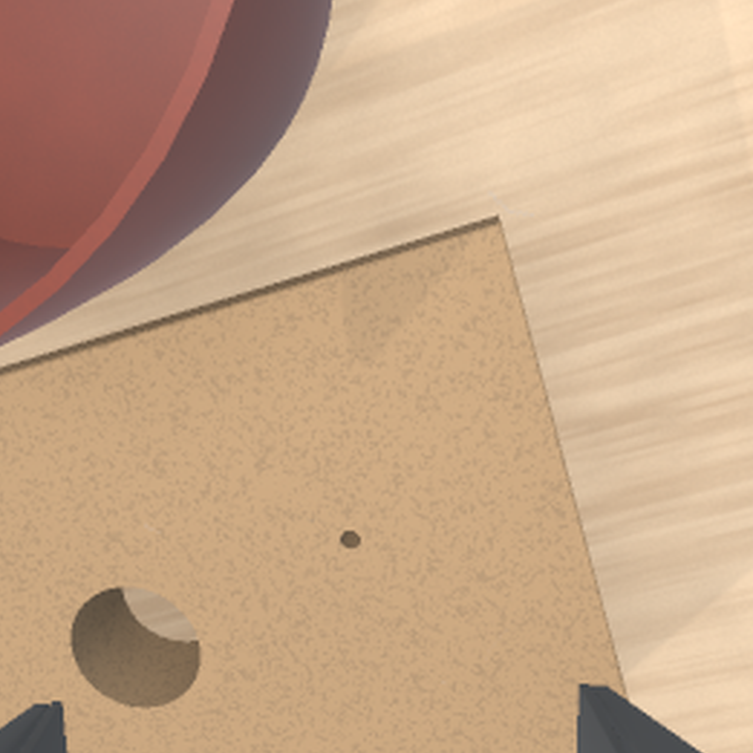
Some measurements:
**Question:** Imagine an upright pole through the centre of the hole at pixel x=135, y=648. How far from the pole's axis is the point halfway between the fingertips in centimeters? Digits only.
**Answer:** 4.8

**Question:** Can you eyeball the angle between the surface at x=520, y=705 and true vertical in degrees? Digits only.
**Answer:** 90

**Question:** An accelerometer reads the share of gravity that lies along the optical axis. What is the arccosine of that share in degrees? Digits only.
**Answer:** 15

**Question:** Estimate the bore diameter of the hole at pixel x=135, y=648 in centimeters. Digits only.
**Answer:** 3.0

